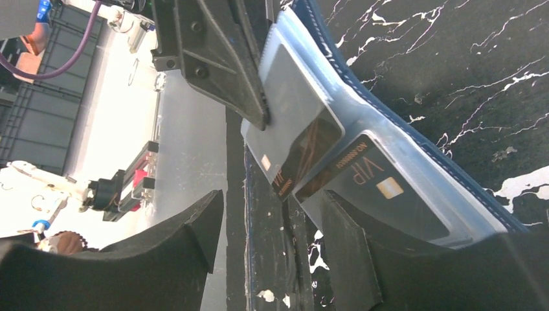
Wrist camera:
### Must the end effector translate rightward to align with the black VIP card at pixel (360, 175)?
yes

